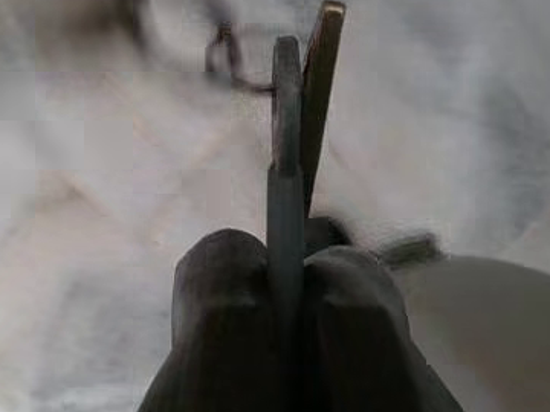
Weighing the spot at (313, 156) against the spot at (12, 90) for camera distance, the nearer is the spot at (313, 156).
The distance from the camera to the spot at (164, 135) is 25.3 inches.
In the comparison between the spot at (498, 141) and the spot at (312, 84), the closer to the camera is the spot at (312, 84).
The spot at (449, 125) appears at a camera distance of 25.3 inches.
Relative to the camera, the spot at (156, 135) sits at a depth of 25.3 inches.
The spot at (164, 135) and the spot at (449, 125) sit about 11.5 inches from each other.
